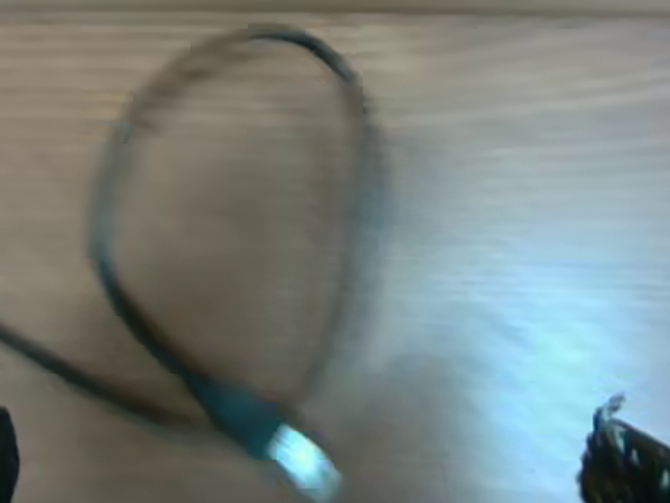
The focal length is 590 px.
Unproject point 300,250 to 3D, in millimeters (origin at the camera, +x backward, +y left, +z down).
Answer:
(-207, 12, 0)

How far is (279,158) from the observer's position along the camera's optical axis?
0.699ft

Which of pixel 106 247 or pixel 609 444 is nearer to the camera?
pixel 609 444

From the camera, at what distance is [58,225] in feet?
0.703

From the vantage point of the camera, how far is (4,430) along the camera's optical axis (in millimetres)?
90

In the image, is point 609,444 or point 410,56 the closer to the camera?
point 609,444

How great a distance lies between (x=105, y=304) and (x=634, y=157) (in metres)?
0.194

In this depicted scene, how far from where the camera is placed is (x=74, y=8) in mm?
228

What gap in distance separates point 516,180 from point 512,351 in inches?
2.32

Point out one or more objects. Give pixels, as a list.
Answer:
- separate strand (105,238)

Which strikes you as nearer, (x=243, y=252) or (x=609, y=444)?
(x=609, y=444)

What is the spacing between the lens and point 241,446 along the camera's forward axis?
0.647 feet

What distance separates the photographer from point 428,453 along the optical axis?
19.4 cm

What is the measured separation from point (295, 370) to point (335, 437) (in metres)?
0.025

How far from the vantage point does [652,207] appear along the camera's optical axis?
0.202m

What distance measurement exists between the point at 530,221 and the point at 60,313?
0.171 metres

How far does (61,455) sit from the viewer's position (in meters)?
0.200

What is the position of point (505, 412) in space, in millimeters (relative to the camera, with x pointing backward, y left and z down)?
(-194, -56, 53)
